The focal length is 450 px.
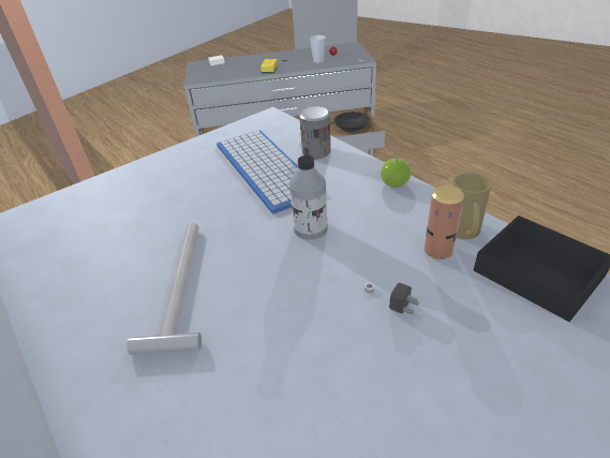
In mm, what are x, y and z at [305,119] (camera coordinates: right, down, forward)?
(0, -261, 1075)

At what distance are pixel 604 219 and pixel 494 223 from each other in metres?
1.326

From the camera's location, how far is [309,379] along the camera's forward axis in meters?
0.654

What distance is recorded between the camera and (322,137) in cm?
109.9

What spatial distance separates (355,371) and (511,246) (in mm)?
403

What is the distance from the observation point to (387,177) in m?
0.986

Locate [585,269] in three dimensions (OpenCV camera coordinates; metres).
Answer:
(0.488, 0.071, 0.784)

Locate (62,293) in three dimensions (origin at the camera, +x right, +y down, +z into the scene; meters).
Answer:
(-0.447, 0.118, 0.822)

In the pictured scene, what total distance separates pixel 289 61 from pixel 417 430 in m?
1.913

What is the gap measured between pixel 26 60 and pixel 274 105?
3.329 ft

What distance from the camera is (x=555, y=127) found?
8.298 ft

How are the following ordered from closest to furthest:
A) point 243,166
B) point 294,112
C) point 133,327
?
point 133,327 < point 243,166 < point 294,112

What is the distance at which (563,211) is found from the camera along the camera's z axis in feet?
6.397

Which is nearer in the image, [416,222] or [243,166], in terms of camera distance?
[416,222]

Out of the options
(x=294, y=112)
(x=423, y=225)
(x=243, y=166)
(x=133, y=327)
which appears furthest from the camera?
(x=294, y=112)

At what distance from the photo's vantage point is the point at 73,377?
68.1 cm

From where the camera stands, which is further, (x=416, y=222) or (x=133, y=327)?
(x=416, y=222)

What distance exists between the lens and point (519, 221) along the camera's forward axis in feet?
2.763

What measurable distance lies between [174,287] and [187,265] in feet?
0.203

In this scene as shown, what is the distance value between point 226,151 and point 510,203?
4.635 feet

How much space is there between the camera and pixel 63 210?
103.0 cm

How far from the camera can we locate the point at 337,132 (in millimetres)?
2188

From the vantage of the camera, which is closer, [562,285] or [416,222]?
[562,285]
